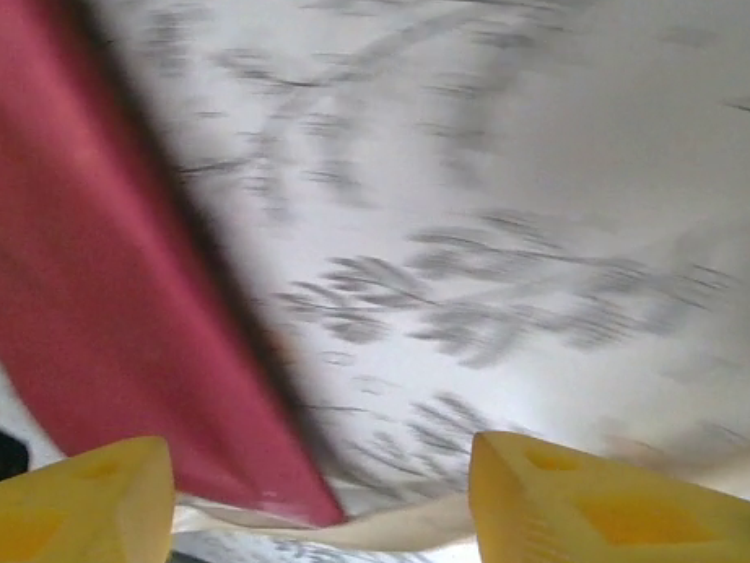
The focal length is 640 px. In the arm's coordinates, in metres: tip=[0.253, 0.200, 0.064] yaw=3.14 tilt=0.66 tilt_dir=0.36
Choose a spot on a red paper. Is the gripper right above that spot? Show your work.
Red paper: at (0, 158)
Going straight down, the gripper lands at: (479, 260)
Error right in the image ≈ -0.138 m
Error up in the image ≈ -0.012 m, after correcting for the viewing angle (in raw pixels, the point is above the landing spot)
Image right, in the arm's axes = (cos(yaw), sin(yaw)) = (cos(3.14), sin(3.14)) = (-1.000, 0.002)
Image up, in the arm's axes = (-sin(yaw), cos(yaw)) = (-0.002, -1.000)
Move = error right × image right + error up × image up = -0.138 × (-1.000, 0.002) + (-0.012) × (-0.002, -1.000) = (0.138, 0.012) m
Goal = tip + move = (0.253, 0.200) + (0.138, 0.012) = (0.391, 0.212) m
Distance to move = √(0.138² + 0.012²) = 0.139 m
Lined up (within 0.02 m)? 0.139 ≥ 0.02, so no
